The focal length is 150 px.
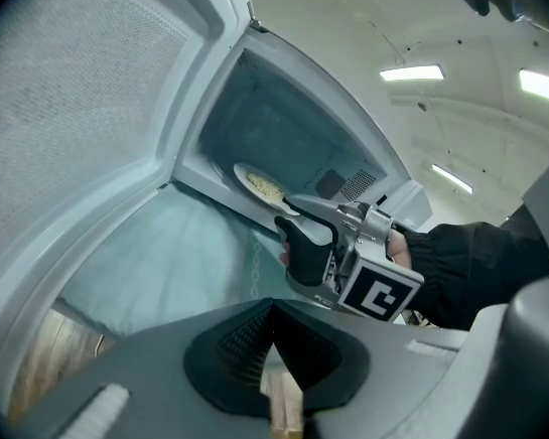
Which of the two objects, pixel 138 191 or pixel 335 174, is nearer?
pixel 138 191

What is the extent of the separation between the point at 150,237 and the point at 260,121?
15.35 inches

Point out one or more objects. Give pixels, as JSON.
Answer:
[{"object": "plate", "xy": [259, 184]}]

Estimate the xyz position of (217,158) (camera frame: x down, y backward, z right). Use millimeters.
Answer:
(-124, -286, -115)

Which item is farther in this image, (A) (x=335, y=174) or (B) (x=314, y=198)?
(A) (x=335, y=174)

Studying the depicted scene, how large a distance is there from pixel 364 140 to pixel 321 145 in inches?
10.19

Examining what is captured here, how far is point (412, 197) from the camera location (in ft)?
0.674

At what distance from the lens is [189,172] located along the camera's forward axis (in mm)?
211

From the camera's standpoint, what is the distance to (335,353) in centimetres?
4.6

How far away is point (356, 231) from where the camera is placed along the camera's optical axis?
16.7 centimetres

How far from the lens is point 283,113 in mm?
373

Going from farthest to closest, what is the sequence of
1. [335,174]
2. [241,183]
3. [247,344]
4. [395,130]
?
[335,174] → [241,183] → [395,130] → [247,344]

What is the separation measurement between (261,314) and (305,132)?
18.05 inches

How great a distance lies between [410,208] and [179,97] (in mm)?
361

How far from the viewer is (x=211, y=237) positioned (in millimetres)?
207

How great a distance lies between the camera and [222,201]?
0.815 feet

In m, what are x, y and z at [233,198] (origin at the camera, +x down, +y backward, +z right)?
(-0.035, -0.249, -0.069)

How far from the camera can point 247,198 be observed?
255 mm
